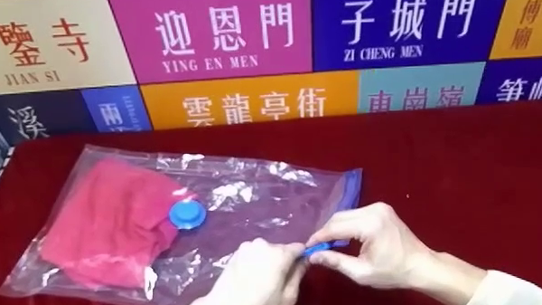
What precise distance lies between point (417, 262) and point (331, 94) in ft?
1.503

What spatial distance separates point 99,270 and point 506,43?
0.751 meters

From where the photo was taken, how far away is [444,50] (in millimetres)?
837

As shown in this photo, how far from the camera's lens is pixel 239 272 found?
52.1 centimetres

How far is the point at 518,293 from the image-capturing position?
1.460 feet

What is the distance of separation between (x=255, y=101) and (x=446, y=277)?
0.523 metres

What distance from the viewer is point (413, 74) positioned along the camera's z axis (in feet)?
2.860

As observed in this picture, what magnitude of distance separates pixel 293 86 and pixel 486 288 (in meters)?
0.528

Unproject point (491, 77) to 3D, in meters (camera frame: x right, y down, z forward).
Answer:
(0.403, -0.136, 0.877)

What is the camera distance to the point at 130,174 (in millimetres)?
798

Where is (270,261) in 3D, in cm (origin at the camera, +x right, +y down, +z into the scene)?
(0.0, 12.0, 51.8)

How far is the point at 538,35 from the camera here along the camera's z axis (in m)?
0.819

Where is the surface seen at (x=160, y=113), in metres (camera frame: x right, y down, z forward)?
(-0.203, -0.068, 0.919)

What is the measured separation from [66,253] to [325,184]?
0.404 meters

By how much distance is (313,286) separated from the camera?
0.654m

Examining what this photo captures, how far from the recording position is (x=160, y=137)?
0.905m

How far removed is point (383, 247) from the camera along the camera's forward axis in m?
0.495
